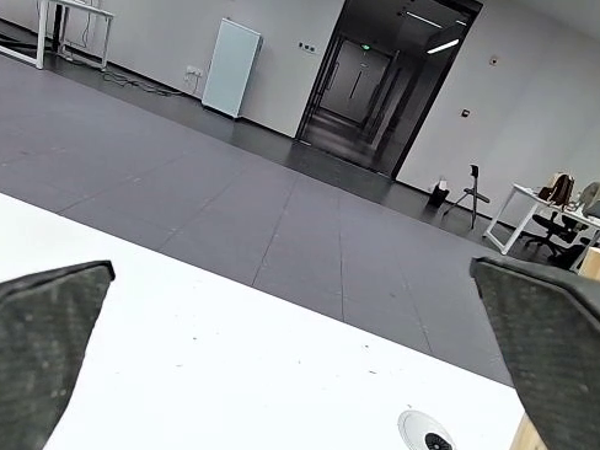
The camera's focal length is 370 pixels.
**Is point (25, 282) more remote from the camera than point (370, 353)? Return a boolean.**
false

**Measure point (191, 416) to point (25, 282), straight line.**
25.6 cm

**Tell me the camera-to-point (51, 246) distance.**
41.5 cm

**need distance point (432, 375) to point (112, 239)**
43.0 cm

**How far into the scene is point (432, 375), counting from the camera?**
44.3 cm

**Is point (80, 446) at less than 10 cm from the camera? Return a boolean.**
false

